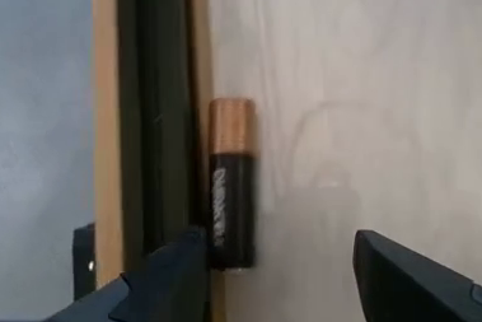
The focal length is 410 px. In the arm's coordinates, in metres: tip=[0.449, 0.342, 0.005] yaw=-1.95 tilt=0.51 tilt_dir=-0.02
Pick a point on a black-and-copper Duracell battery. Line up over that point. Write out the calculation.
Black-and-copper Duracell battery: at (234, 150)
Spot straight below the gripper: (273, 250)
Offset right in the image ≈ -0.010 m
Offset up in the image ≈ 0.027 m
Image right, in the arm's axes = (cos(yaw), sin(yaw)) = (cos(-1.95), sin(-1.95)) = (-0.370, -0.929)
Image up, in the arm's axes = (-sin(yaw), cos(yaw)) = (0.929, -0.370)
Move = offset right × image right + offset up × image up = -0.010 × (-0.370, -0.929) + 0.027 × (0.929, -0.370) = (0.029, -0.001) m
New position = tip + move = (0.449, 0.342) + (0.029, -0.001) = (0.478, 0.341) m
Length of the move = √(0.029² + (-0.001)²) = 0.029 m
Lined up before the move (within 0.02 m)? 0.029 ≥ 0.02, so no
